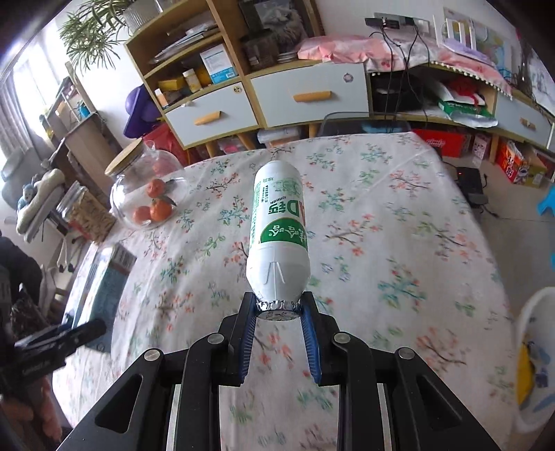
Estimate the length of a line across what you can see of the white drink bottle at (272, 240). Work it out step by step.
Real size: about 3.4 cm
Edge pixels: (250, 240), (307, 240)
Size in the image = 307 - 250 = 57 px
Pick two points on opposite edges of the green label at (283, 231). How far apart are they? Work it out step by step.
Real size: about 2.4 cm
Edge pixels: (264, 228), (305, 235)
Size in the image = sqrt((305 - 264)^2 + (235 - 228)^2) = 42 px
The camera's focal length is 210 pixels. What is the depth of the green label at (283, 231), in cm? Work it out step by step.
Distance from the camera = focal length * real size / size in the image = 210 * 2.4 / 42 = 12.0 cm
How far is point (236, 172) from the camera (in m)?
0.33
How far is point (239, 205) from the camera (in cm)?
28.0
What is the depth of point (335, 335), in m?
0.07
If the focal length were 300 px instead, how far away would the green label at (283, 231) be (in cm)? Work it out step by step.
Distance from the camera = focal length * real size / size in the image = 300 * 2.4 / 42 = 17.1 cm
